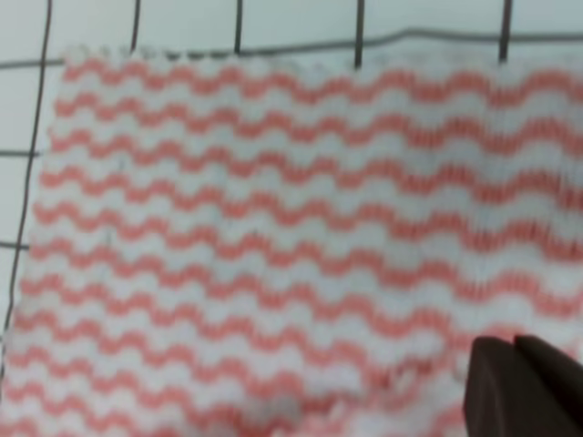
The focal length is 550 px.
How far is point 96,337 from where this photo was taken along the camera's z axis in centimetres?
22.7

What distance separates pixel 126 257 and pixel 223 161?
0.185ft

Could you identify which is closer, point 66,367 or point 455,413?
point 455,413

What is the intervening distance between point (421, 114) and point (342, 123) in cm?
2.7

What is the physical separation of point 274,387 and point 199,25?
5.69 inches

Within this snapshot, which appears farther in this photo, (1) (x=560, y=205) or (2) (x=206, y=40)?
(2) (x=206, y=40)

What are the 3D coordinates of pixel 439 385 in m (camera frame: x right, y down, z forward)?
(0.050, 0.048, 0.176)

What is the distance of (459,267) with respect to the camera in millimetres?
178

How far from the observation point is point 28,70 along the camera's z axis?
255 mm

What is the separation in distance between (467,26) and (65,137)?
0.546ft

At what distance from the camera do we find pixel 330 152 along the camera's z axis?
7.77 inches

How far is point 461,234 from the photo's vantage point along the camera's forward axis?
0.588 ft

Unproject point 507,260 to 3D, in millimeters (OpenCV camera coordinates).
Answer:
(70, 8, 174)

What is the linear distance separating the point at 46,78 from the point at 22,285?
0.093 m

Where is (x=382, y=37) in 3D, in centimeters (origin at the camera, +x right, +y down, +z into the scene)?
(3.6, -7.0, 19.8)

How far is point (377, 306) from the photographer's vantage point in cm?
18.6

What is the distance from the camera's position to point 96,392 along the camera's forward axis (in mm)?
223

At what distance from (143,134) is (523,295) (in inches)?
6.07

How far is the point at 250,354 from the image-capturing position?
0.200 metres

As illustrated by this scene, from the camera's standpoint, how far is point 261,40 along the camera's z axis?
0.702ft
